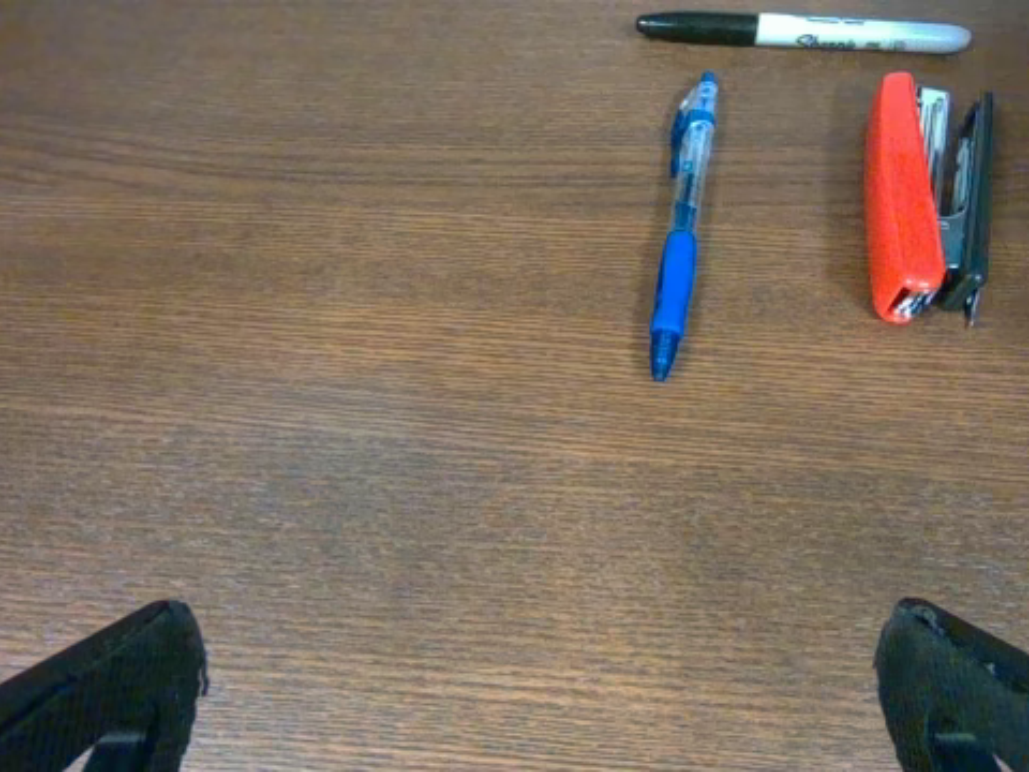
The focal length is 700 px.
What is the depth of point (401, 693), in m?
0.189
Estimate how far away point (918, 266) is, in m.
0.217
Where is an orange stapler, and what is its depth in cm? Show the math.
Location: (925, 226)
Endpoints: (866, 197), (988, 201)
Span in the image = sqrt((988 - 866)**2 + (201 - 197)**2) = 122 px
Actual span ~ 4.0 cm
Distance from the camera = focal length * actual span / span in the image = 700 * 4.0 / 122 = 23.0 cm
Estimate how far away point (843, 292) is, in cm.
24.0
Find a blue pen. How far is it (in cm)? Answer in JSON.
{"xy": [691, 129], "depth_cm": 26.8}
